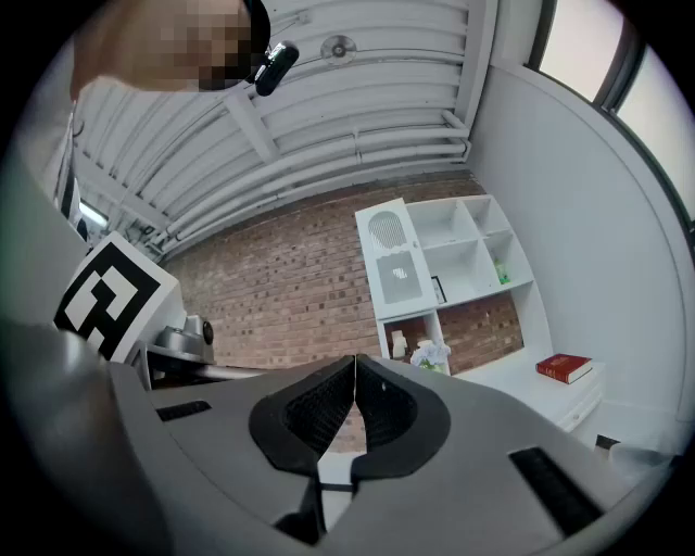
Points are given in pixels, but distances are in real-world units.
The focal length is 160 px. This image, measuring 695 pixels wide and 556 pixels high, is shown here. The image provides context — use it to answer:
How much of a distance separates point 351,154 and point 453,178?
1.02 meters

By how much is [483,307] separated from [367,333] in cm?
84.0

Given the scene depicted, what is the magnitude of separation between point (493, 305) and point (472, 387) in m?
1.31

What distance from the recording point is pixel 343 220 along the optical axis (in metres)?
1.36

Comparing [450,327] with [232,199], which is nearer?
[450,327]

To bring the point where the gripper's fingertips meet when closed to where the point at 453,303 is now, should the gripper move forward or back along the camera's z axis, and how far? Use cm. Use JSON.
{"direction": "forward", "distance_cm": 63.9}

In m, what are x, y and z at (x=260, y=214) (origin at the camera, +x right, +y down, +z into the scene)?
(-1.012, -0.668, 1.581)

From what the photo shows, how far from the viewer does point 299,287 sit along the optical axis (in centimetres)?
123.4

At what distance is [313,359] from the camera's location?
1.05 metres

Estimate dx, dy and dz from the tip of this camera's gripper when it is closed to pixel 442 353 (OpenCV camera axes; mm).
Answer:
(377, 269, 490)

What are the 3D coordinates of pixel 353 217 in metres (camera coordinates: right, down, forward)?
(0.001, -0.498, 1.355)

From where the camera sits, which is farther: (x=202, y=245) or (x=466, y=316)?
(x=202, y=245)

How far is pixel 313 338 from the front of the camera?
3.603 ft

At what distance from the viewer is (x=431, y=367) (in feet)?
1.85

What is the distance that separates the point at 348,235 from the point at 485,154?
1.50m

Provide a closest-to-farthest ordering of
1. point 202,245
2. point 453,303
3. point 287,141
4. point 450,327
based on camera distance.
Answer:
point 453,303, point 450,327, point 287,141, point 202,245

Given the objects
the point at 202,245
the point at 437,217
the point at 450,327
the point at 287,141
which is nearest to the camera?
the point at 450,327

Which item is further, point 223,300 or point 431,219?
point 223,300

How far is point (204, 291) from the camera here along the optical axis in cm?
140.4

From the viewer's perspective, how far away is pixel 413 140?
4.063ft

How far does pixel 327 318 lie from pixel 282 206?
48.41 inches

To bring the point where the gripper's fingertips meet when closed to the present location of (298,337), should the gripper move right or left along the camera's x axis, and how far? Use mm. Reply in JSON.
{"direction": "left", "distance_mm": 394}

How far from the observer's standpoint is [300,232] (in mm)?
1396

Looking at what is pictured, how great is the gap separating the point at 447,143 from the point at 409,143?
0.37m

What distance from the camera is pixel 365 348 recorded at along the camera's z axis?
40.44 inches

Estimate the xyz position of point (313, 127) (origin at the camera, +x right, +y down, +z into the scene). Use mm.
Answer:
(-366, -1357, 1174)

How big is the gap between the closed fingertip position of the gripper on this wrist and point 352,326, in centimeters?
102.0
